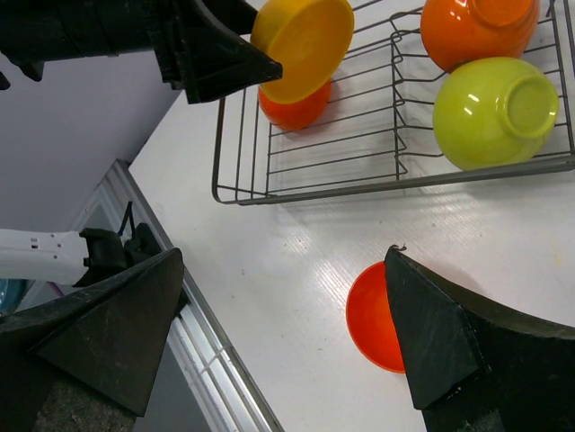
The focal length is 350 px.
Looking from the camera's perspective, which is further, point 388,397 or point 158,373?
point 158,373

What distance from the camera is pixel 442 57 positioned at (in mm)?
366

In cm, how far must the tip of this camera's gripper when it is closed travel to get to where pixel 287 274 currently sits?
35.9

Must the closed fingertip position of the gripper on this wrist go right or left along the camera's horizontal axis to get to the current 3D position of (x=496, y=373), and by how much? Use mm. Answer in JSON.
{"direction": "right", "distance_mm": 43}

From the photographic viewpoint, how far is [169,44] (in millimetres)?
266

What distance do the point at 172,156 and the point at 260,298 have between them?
35.0 cm

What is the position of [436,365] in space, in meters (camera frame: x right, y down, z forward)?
(0.038, 0.041, 0.094)

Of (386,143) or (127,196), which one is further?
(127,196)

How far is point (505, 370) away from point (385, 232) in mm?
385

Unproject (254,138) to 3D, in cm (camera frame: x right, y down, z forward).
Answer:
(-6.6, -12.5, 58.3)

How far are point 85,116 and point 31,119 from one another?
8.7 cm

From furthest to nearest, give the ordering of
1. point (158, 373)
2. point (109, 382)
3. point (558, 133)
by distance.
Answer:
point (158, 373)
point (558, 133)
point (109, 382)

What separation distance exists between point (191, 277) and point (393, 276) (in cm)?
51.3

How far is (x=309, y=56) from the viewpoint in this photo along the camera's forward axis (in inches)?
13.50

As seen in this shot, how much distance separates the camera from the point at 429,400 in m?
0.10

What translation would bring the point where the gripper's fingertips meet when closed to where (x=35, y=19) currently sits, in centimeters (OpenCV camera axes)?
(-17.6, -15.5, 9.6)

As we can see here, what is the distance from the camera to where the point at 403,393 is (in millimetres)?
392

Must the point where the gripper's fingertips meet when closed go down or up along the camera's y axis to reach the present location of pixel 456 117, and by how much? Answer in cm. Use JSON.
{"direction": "up", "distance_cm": 10.6}

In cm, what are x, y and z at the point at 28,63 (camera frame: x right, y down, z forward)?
(-20.3, -11.5, 26.7)

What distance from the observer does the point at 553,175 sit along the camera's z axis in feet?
1.18

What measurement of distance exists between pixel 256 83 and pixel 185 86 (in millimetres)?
64

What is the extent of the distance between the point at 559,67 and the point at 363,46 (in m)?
0.24

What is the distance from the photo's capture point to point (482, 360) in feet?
0.23

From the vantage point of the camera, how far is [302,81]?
356mm

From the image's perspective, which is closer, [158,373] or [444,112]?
[444,112]

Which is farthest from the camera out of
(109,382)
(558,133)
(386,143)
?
(386,143)

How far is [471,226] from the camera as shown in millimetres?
391
